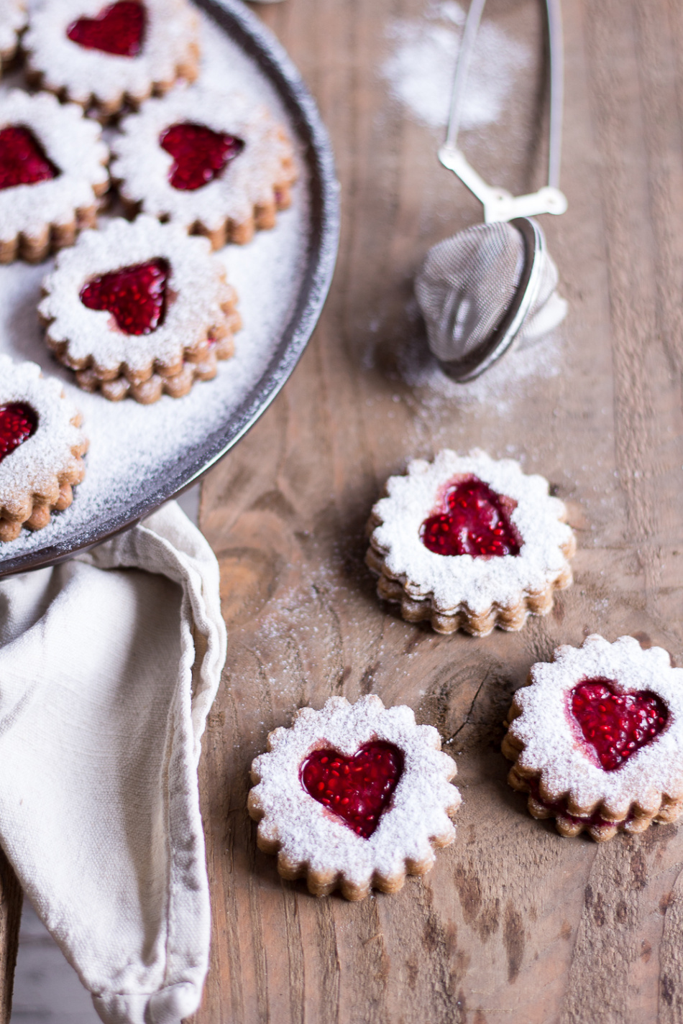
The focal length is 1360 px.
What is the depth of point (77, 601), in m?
0.42
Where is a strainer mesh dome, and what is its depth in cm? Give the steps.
Position in the image: (475, 287)
Opposite edges: (429, 346), (521, 236)
Apparent size = sqrt((521 - 429)^2 + (346 - 236)^2) = 143 px
Real size ≈ 4.9 cm
Distance from the camera = focal length * real size / apparent size = 1360 * 4.9 / 143 = 46.6 cm
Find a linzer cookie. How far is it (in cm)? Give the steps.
Position in the image: (354, 797)
Opposite edges: (250, 813), (455, 787)
Apparent size = sqrt((455 - 250)^2 + (813 - 787)^2) = 207 px
Real size ≈ 5.9 cm
Distance from the camera = focal length * real size / apparent size = 1360 * 5.9 / 207 = 38.8 cm
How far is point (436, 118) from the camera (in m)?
0.54
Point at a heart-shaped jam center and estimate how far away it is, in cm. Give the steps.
Position in the image: (354, 782)
Opposite edges: (303, 785), (397, 780)
Apparent size = sqrt((397 - 303)^2 + (785 - 780)^2) = 94 px
Real size ≈ 2.7 cm
Distance from the camera = focal length * real size / apparent size = 1360 * 2.7 / 94 = 39.1 cm
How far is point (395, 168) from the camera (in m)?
0.53
